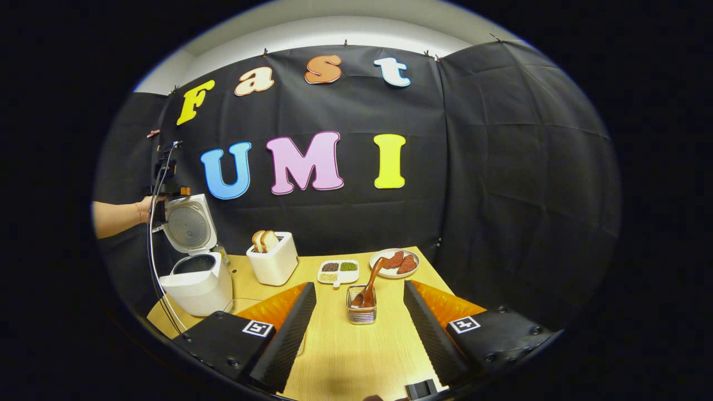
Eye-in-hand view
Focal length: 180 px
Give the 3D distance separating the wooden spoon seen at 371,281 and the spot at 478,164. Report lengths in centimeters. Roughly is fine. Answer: Around 76 centimeters, point to point.
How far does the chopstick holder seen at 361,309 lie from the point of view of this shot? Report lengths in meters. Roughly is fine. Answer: Approximately 0.35 meters.
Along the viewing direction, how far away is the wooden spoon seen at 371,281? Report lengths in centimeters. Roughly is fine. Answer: About 41 centimeters.
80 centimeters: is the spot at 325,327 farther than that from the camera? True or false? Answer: false
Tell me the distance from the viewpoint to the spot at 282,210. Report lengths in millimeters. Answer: I'd estimate 812 millimeters.
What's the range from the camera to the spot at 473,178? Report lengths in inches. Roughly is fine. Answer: About 29 inches.
